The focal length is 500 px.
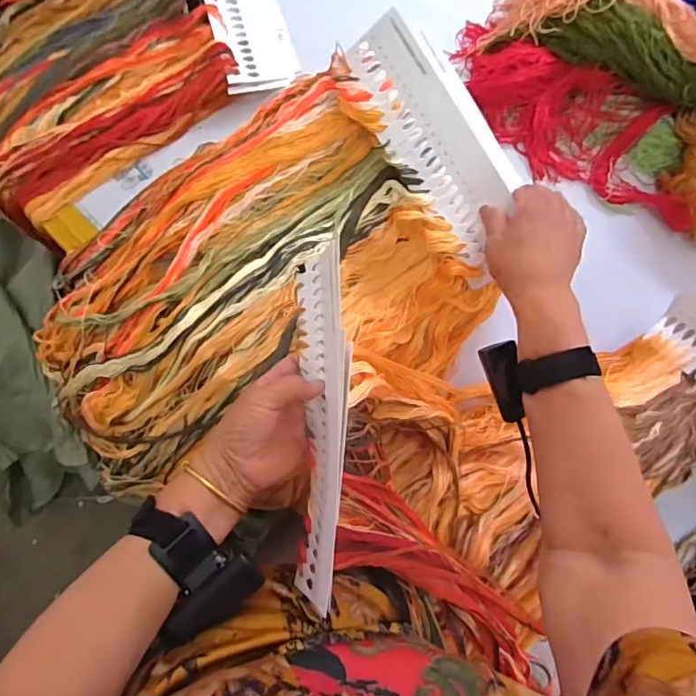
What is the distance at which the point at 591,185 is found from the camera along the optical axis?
0.642 metres

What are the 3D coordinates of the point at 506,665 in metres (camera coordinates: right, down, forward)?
(0.172, 0.346, 0.537)

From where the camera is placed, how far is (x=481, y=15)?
0.651m

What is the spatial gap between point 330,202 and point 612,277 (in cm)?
39.3

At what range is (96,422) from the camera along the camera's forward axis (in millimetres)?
508

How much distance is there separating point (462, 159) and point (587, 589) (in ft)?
1.232

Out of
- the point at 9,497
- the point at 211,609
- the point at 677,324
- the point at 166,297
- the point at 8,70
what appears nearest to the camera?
the point at 211,609

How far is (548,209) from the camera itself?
1.441ft

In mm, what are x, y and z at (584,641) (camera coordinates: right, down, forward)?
(149, 184, 310)

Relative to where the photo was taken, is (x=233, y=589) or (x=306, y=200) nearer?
(x=233, y=589)

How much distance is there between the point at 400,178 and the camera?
0.502m

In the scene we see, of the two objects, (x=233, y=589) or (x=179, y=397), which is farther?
(x=179, y=397)

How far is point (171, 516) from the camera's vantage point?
13.44 inches

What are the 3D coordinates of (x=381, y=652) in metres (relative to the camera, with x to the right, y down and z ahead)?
(0.019, 0.175, 0.282)

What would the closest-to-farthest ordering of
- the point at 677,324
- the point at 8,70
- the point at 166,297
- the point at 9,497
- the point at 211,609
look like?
the point at 211,609
the point at 166,297
the point at 677,324
the point at 8,70
the point at 9,497

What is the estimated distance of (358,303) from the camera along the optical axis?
534 millimetres

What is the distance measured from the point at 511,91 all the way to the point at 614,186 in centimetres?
17.7

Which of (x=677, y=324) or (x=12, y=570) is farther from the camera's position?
(x=12, y=570)

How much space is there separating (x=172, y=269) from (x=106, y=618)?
1.000 feet

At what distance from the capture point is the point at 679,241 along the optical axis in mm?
648

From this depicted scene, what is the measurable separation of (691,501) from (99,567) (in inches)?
27.59

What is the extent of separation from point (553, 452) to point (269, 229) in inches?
13.35

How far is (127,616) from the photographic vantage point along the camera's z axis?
0.317m
